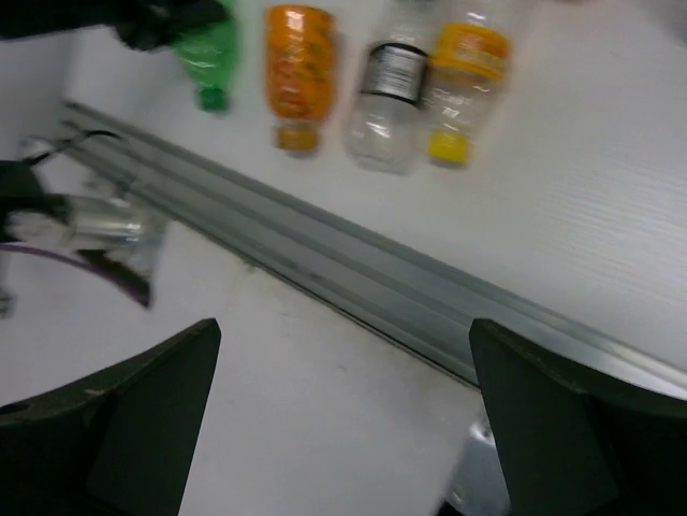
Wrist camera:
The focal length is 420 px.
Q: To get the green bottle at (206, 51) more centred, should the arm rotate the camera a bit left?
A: Yes.
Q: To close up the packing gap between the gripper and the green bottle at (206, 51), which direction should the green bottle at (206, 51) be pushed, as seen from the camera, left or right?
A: Right.
